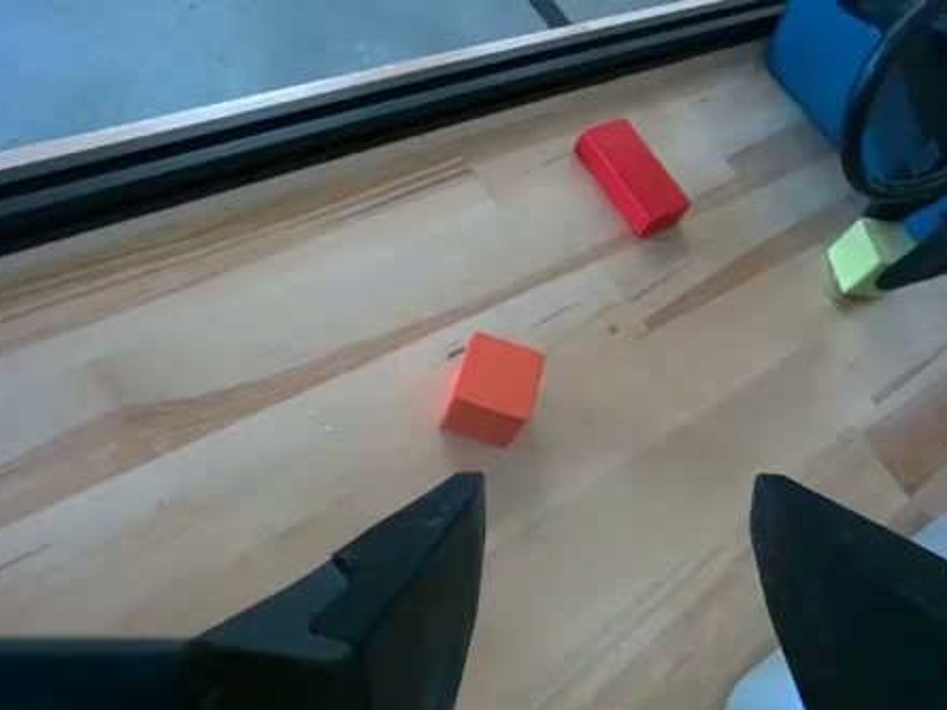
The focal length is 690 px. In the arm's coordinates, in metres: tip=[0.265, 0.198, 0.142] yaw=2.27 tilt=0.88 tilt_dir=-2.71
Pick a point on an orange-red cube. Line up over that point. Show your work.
Orange-red cube: pixel (496, 387)
Going straight down, the gripper lands at: (461, 642)
Error right in the image ≈ 0.001 m
Error up in the image ≈ 0.085 m
Image right, in the arm's axes = (cos(yaw), sin(yaw)) = (cos(2.27), sin(2.27)) = (-0.644, 0.765)
Image up, in the arm's axes = (-sin(yaw), cos(yaw)) = (-0.765, -0.644)
Move = error right × image right + error up × image up = 0.001 × (-0.644, 0.765) + 0.085 × (-0.765, -0.644) = (-0.066, -0.054) m
Goal = tip + move = (0.265, 0.198) + (-0.066, -0.054) = (0.199, 0.144) m
Distance to move = √((-0.066)² + (-0.054)²) = 0.085 m
Lined up to begin with (within 0.02 m)? 0.085 ≥ 0.02, so no
